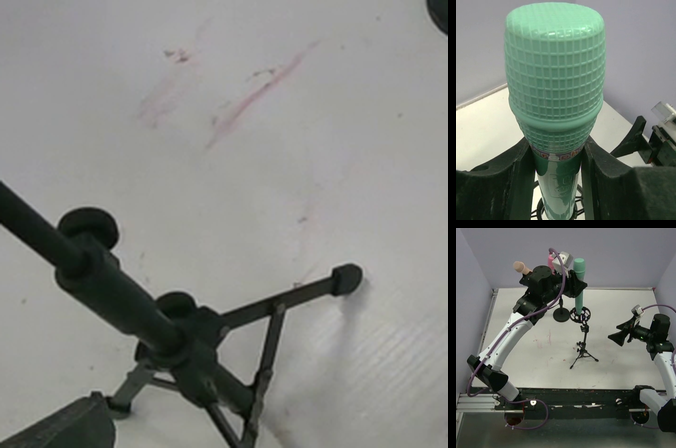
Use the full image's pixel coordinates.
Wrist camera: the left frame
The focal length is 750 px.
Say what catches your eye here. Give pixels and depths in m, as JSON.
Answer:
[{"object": "tripod stand", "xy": [224, 378], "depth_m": 0.349}]

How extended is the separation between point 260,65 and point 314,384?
244 millimetres

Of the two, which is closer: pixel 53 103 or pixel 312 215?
pixel 312 215

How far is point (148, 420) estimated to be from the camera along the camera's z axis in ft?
1.381

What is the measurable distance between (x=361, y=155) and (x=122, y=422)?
0.211 meters

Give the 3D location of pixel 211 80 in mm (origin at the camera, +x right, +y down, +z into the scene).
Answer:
(-7, -99, 547)

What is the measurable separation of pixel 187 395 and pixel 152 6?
390 mm

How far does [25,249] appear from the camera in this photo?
1.757ft

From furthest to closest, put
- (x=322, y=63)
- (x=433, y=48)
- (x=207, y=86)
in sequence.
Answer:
(x=207, y=86)
(x=322, y=63)
(x=433, y=48)

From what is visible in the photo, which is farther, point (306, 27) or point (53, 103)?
point (53, 103)

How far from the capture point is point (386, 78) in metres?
0.479

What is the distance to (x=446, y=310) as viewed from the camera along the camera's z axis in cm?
37.7

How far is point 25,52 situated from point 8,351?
274mm

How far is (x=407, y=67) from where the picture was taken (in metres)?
0.477

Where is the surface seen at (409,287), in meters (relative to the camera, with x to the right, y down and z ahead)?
(0.100, 0.034, 0.393)

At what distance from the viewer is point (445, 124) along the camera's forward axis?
0.441 metres

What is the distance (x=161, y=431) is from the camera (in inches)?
16.28

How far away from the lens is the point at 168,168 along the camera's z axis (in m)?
0.519
